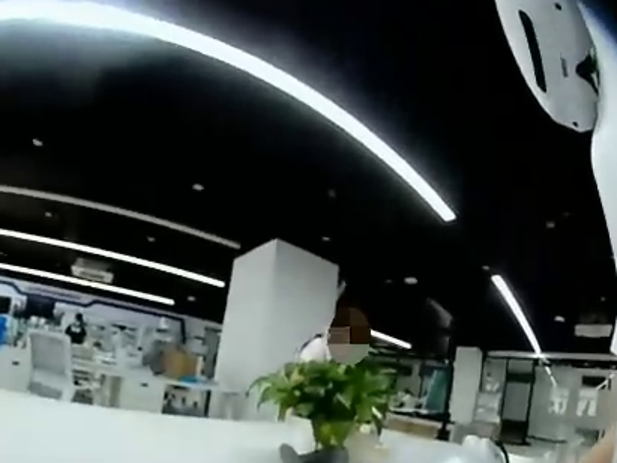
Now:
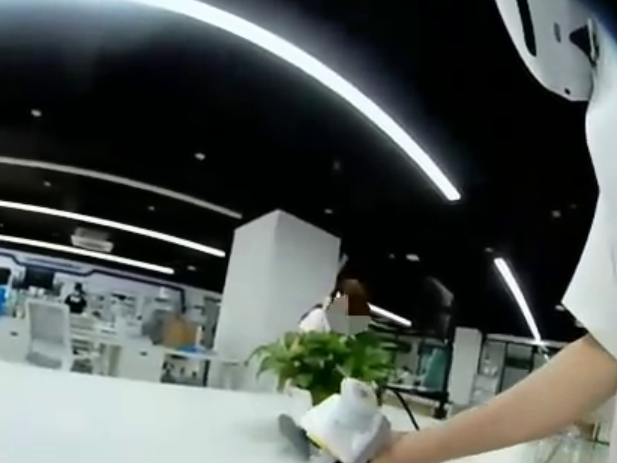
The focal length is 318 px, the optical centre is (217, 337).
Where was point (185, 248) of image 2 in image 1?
[184, 279]
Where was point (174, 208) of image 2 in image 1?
[174, 238]
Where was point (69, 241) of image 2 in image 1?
[70, 271]
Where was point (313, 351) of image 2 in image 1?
[313, 380]
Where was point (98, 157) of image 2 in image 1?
[98, 187]
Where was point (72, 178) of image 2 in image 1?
[73, 208]
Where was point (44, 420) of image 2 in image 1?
[46, 447]
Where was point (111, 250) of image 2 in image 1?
[112, 280]
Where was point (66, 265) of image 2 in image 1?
[67, 295]
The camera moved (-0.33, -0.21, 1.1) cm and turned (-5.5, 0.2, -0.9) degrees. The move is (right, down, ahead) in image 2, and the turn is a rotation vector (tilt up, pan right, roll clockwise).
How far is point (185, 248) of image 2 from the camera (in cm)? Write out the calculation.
Same point in image 1: (184, 279)
Lens distortion: small
Corrected for the turn = (184, 279) rotated by (5.5, -0.2, 0.9) degrees = (183, 246)
Parallax in x = 183 − 185 = -2 px, too small to triangulate
Estimated depth ≈ 517.9 cm
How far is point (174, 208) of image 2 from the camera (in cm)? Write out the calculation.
Same point in image 1: (174, 238)
Lens distortion: too large to triangulate
Estimated depth ≈ 404.2 cm
